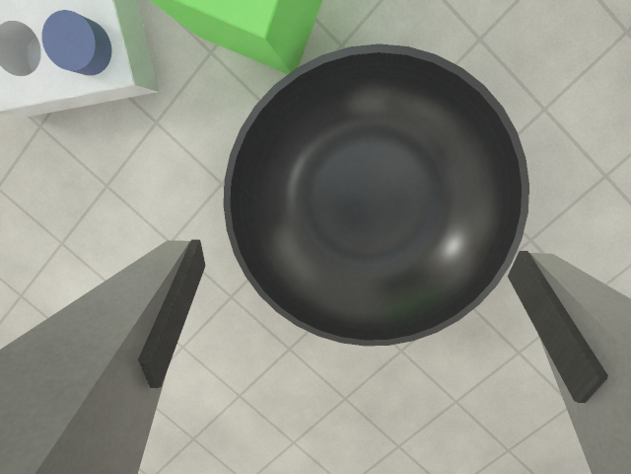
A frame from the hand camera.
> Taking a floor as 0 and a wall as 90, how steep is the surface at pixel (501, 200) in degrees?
56 degrees.
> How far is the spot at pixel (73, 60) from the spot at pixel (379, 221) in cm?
15 centimetres.
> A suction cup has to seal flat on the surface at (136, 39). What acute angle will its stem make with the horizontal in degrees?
0 degrees.
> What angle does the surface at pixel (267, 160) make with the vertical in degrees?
43 degrees.
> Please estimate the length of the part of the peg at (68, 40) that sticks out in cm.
1 centimetre.
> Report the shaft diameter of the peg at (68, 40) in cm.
2 centimetres.
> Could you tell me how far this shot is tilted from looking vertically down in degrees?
14 degrees.
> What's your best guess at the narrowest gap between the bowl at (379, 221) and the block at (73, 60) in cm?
5 centimetres.
